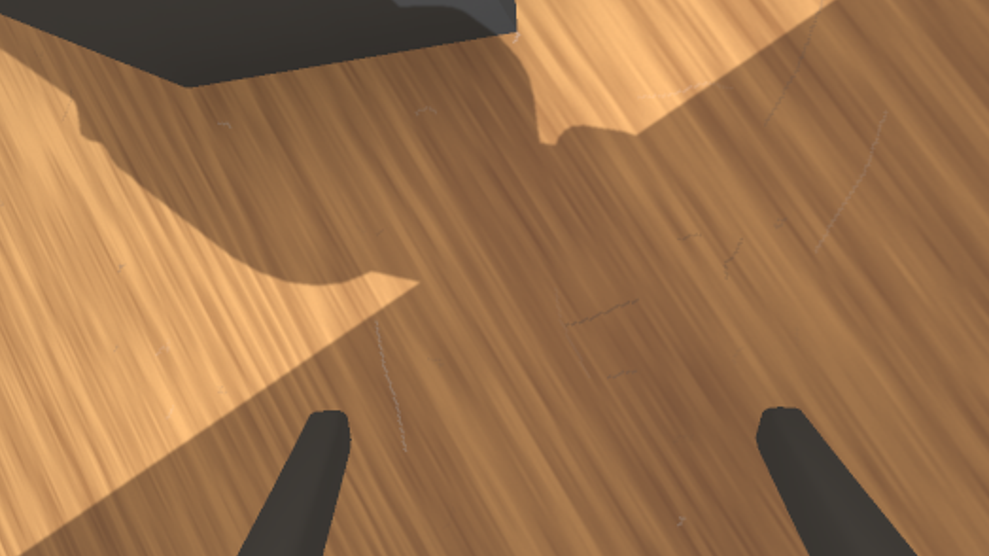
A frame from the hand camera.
What two moves in the plane at right angles to the fingers would put the TCP in line with the surface at column 48, row 91 (centimetres)? Use signs: + is right and up. -> (-13.6, +3.6)
From the gripper's perspective, how far above or below its aim is the surface at column 925, row 286 (centimetres)? Use signs: + is up. -> +1.7
Please estimate how far the surface at column 925, row 286 lies ahead of the gripper tips along its pointing axis. Use centimetres. -> 1.8
For alignment with the surface at column 925, row 286, would you move the gripper left or right? -> right
Tell me how far into the scene the surface at column 48, row 91 sits, measured from the camera. Use centimetres. -> 17.0
